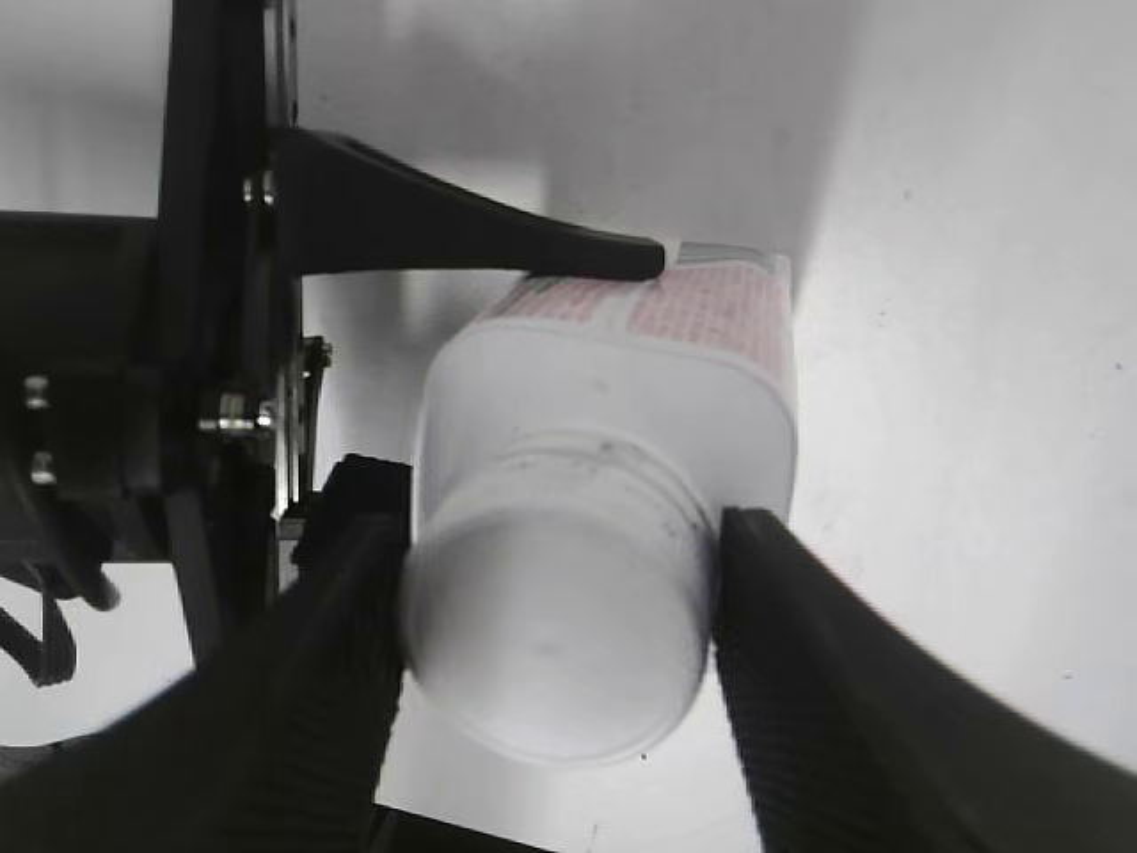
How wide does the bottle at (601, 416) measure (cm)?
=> 4.5 centimetres
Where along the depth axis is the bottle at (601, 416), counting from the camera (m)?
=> 0.117 metres
